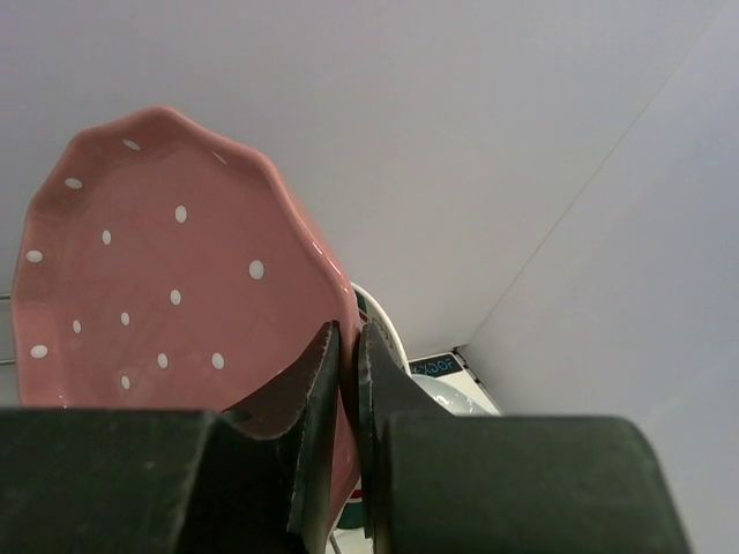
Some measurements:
[request] Estimate the camera's range to pixel (142, 147). No need to be exact. Tell me briefly.
[reply] About 18 cm from the camera.
[request] Estimate the camera's range to pixel (468, 284). No need to be exact. Tell me briefly.
[reply] About 61 cm from the camera.
[request] Estimate the camera's range to pixel (291, 300). No need to be exact. Tell me briefly.
[reply] About 16 cm from the camera.
[request] Estimate the camera's range to pixel (678, 84). No need to be exact. Tell me briefly.
[reply] About 49 cm from the camera.
[request] Estimate the camera's range to pixel (199, 64). No need to be exact. Tell me briefly.
[reply] About 26 cm from the camera.
[request] Estimate the camera's range to pixel (340, 121). No need to be exact. Tell me briefly.
[reply] About 34 cm from the camera.
